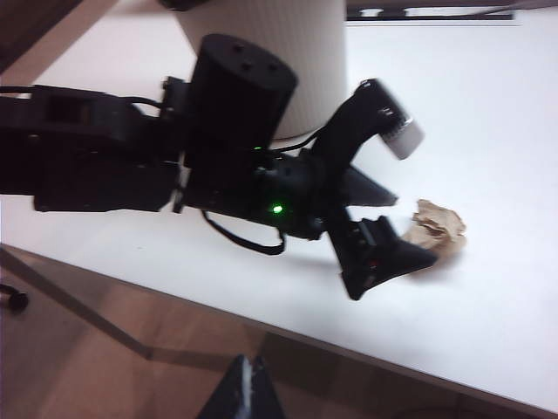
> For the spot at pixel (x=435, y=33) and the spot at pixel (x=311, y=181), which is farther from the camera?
The spot at pixel (x=435, y=33).
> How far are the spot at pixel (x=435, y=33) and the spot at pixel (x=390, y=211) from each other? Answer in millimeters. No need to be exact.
356 millimeters.
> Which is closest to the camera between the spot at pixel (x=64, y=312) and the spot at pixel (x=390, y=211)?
The spot at pixel (x=390, y=211).
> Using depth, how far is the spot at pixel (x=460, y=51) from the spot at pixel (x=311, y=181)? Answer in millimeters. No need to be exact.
446 millimeters.
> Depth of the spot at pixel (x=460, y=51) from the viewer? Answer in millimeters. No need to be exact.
594 millimeters.
